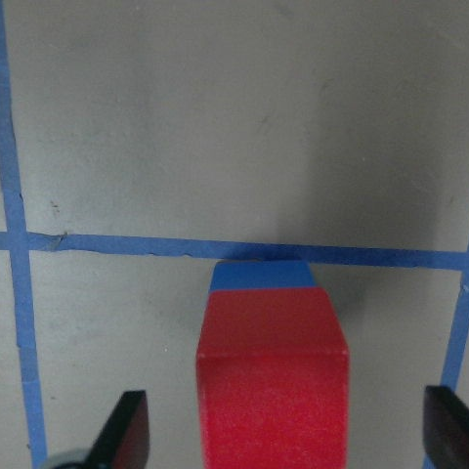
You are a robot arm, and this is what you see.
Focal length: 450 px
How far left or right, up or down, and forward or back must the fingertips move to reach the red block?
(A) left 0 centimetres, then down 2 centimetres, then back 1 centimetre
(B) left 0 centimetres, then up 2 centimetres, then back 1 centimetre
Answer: B
